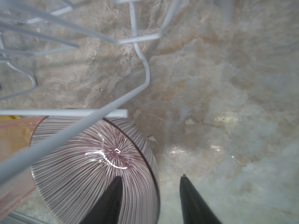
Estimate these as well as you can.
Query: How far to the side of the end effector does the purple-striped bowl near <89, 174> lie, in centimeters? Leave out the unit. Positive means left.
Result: 6.4
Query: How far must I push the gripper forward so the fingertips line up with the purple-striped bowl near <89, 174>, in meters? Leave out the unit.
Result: 0.032
